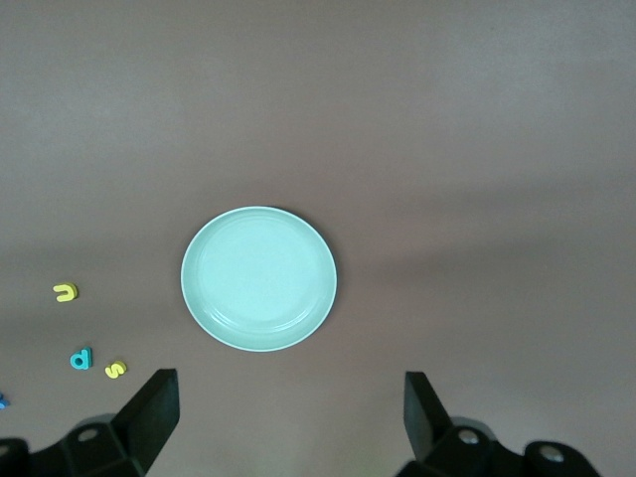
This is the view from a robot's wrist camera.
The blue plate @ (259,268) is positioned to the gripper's left.
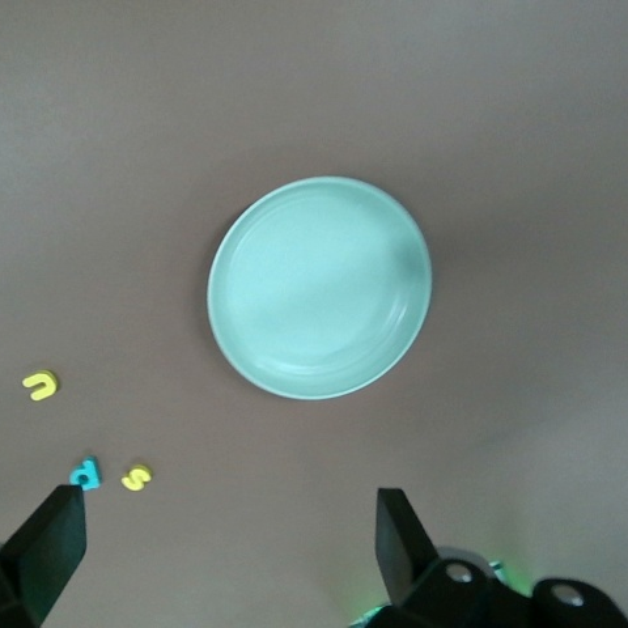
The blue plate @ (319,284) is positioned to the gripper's right.
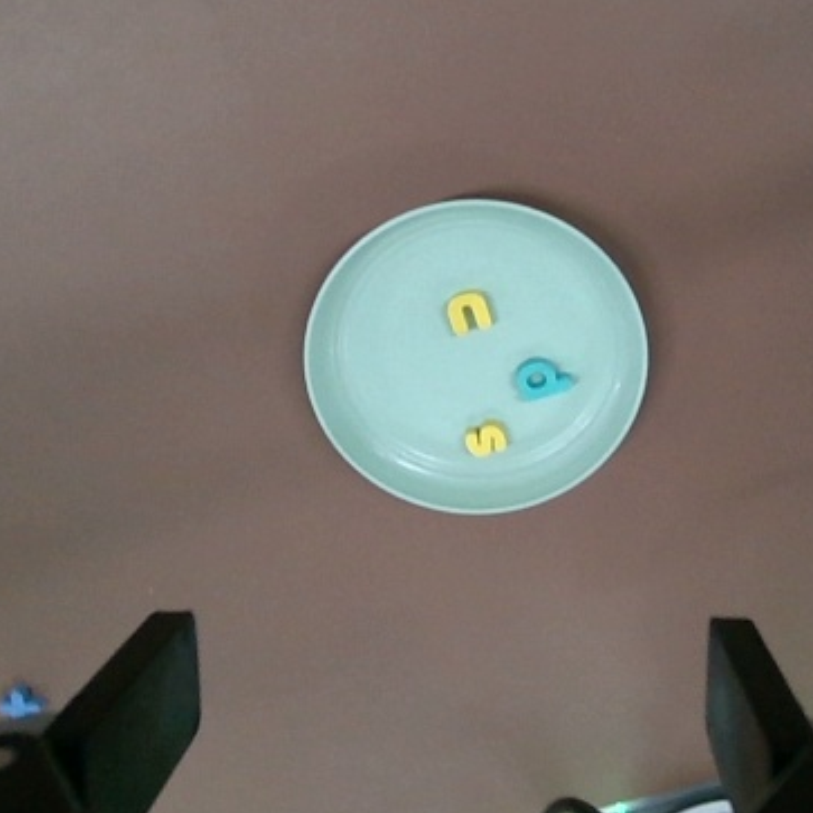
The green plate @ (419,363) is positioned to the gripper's left.
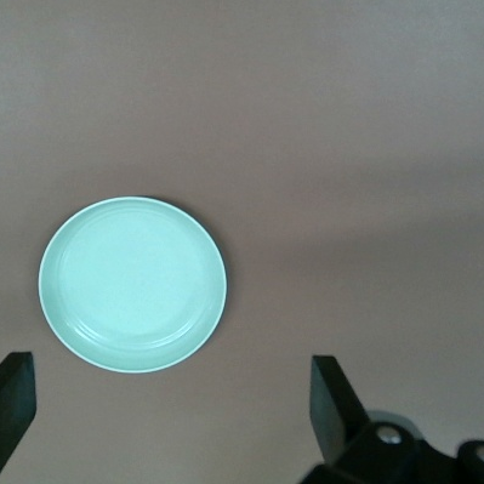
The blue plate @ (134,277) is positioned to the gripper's left.
